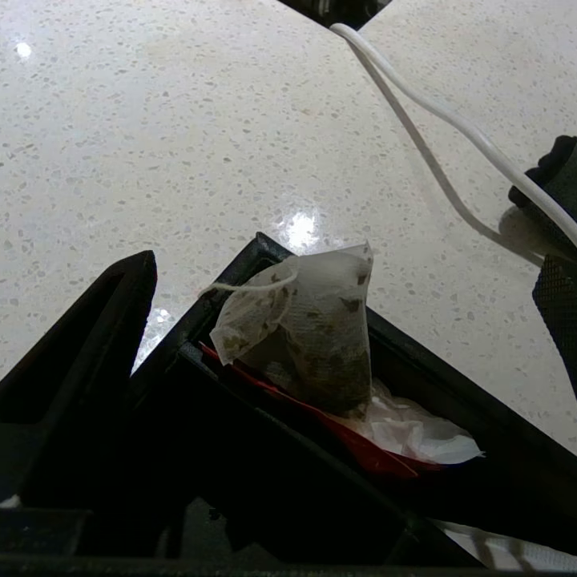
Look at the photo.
Prompt: What distance is the tea bag near 292,329 from the camera at? Give it in m.
Response: 0.127 m

Prompt: how wide would u say the tea bag near 292,329 is
Give it in m.
Response: 0.038 m

